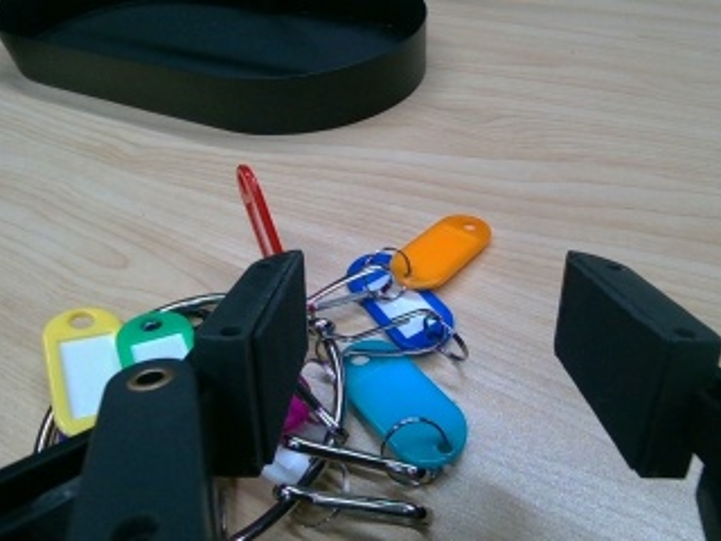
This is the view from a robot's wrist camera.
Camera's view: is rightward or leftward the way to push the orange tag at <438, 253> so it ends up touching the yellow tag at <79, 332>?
leftward
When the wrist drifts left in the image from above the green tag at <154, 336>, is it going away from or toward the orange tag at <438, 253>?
away from
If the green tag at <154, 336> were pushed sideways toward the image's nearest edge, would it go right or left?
left
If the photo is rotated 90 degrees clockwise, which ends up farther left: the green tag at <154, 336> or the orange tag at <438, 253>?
the green tag
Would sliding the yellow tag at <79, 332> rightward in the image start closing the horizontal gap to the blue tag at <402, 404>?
yes
